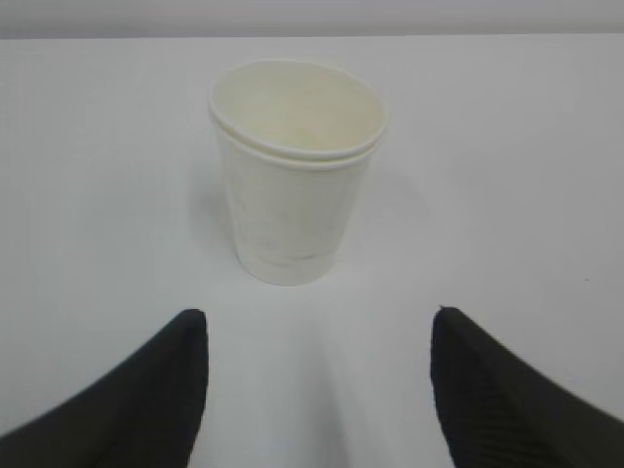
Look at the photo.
Question: How far from the camera would you say the surface at (29, 60) is?
A) 37.2 cm
B) 18.7 cm
C) 26.4 cm
Answer: A

Question: Need depth of the surface at (53, 304) from the camera.
A) 33.0 cm
B) 14.6 cm
C) 21.9 cm
D) 49.7 cm
Answer: C

Question: Depth of the surface at (55, 97) from the viewer?
A) 22.2 cm
B) 34.0 cm
C) 14.6 cm
D) 52.0 cm
Answer: B

Question: how far is it the surface at (55, 97) to the surface at (53, 304)
A) 11.3 cm
B) 18.4 cm
Answer: B

